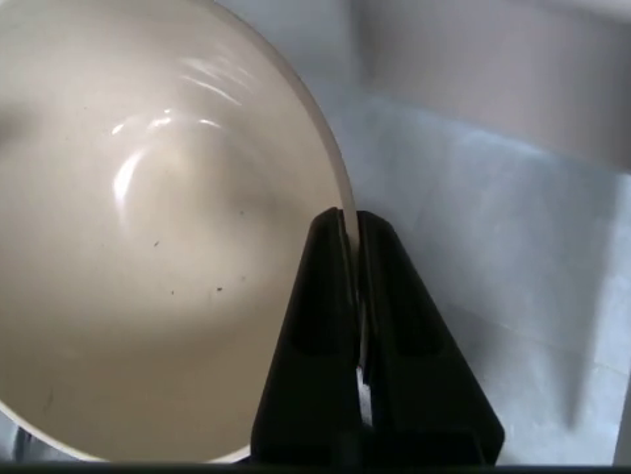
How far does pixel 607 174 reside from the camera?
532mm

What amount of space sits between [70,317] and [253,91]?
0.383 feet

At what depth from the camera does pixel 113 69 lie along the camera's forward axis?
158mm

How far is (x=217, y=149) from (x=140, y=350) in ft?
0.290

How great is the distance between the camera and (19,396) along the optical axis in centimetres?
15.4

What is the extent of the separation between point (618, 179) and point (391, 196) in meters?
0.286

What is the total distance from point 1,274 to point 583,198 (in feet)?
2.002

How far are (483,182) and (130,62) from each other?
0.530 m

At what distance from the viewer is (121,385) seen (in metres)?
0.170

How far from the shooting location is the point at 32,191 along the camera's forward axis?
0.561 feet

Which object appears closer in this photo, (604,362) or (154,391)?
(154,391)

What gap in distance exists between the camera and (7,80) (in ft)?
0.492

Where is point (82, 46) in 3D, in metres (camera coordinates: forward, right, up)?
(0.151, -0.081, 0.066)

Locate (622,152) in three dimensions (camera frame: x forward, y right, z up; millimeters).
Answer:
(475, 342, 95)

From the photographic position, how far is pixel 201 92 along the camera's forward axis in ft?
0.521

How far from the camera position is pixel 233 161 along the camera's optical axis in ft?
0.557

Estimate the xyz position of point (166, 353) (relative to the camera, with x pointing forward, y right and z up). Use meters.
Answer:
(0.180, -0.061, -0.048)

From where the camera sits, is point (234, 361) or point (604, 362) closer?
point (234, 361)

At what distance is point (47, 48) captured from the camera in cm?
14.8

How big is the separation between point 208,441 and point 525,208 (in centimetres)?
55.0

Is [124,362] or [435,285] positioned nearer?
[124,362]
